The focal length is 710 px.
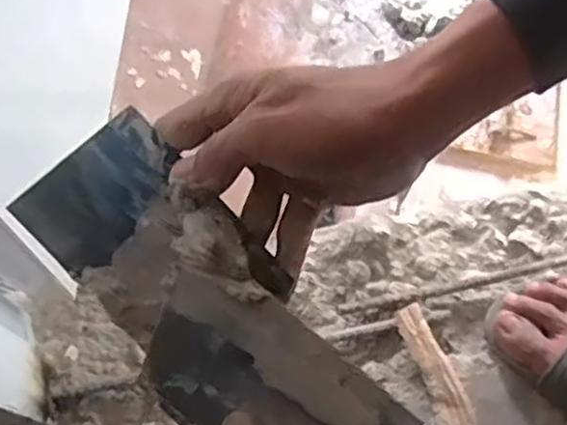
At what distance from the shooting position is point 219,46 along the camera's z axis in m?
1.03

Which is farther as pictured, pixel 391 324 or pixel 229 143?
pixel 391 324

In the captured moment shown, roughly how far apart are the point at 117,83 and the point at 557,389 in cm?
74.0

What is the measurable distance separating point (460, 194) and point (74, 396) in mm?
579

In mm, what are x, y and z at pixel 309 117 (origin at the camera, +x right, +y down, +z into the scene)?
(11, -42, 314)

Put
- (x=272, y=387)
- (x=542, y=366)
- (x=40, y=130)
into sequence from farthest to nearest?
(x=40, y=130), (x=542, y=366), (x=272, y=387)

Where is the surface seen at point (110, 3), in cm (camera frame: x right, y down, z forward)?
(-24.3, -29.2, 101.0)

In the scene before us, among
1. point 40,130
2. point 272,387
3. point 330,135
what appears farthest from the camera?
point 40,130

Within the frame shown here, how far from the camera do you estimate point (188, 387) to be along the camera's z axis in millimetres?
381

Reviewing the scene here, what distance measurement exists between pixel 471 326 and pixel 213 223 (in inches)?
13.97

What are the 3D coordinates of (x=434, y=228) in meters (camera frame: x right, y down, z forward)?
(0.141, 0.015, 0.655)

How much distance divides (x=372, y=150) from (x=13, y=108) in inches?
30.35

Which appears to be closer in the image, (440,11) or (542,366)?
(542,366)

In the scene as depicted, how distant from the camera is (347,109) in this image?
1.019 feet

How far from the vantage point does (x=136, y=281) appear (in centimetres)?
38.8

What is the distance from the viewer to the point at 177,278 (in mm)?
379

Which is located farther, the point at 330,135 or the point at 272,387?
the point at 272,387

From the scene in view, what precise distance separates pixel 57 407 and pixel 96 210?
0.858ft

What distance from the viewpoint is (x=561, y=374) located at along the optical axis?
0.55 m

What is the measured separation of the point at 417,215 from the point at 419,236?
0.02 metres

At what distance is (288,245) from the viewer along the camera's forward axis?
36.6cm

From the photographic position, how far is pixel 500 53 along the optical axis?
30.6 centimetres

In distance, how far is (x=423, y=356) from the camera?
58.3cm
